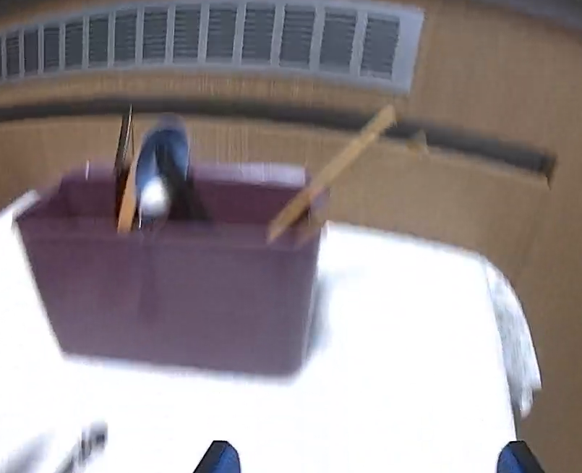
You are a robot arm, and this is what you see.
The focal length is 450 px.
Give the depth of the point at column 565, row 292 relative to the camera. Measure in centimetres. about 42.6 centimetres
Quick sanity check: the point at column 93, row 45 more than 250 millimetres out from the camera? yes
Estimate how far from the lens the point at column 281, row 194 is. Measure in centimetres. about 28.8 centimetres
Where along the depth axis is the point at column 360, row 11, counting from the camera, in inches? about 14.4 inches
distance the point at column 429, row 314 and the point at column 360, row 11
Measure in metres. about 0.274 metres
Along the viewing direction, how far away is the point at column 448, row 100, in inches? about 15.0 inches
